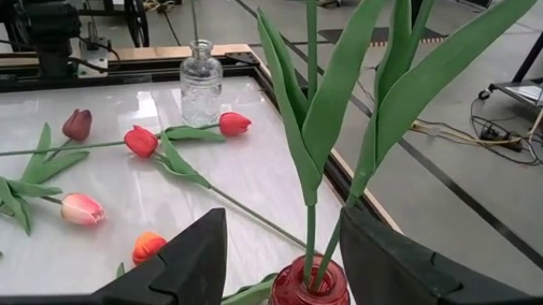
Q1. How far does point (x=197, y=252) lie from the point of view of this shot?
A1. Approx. 0.2 feet.

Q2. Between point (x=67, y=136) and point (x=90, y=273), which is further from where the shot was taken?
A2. Point (x=67, y=136).

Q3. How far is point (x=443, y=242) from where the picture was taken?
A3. Approx. 5.2 feet.

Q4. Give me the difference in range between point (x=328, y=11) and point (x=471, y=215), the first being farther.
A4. Approx. 8.9 feet.

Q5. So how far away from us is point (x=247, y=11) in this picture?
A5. Approx. 13.5 feet.

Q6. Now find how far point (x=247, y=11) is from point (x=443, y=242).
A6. Approx. 11.3 feet.

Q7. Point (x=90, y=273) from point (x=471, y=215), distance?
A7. Approx. 6.0 feet.

